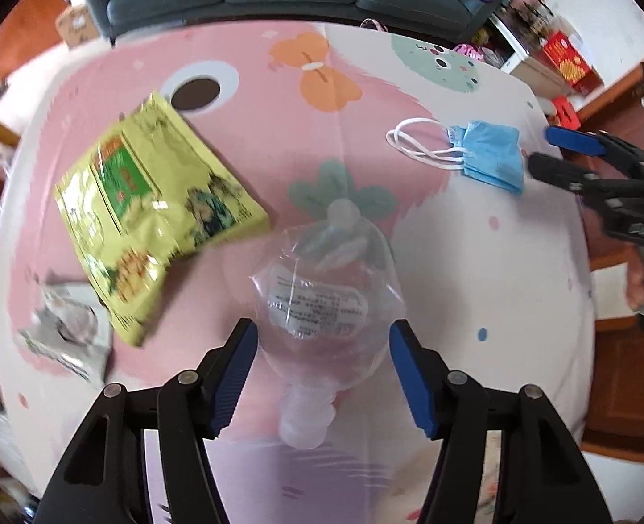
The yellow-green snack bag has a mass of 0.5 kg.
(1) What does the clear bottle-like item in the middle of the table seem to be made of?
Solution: Transparent plastic
(2) Which has the larger depth value, the yellow-green snack bag at (149, 201) or the spot at (493, 156)?
Solution: The spot at (493, 156).
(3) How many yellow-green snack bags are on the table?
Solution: One
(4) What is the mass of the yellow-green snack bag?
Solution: 0.5 kg
(5) please estimate depth for the surface at (325, 369)
Solution: It's roughly 13.4 centimetres from the lens.
(6) Report the depth value at the surface at (196, 116).
Solution: Somewhere near 16.5 centimetres.
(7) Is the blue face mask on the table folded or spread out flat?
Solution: Folded
(8) Pick the nearer of the surface at (551, 269) and the surface at (288, 384).
Solution: The surface at (288, 384) is nearer the lens.
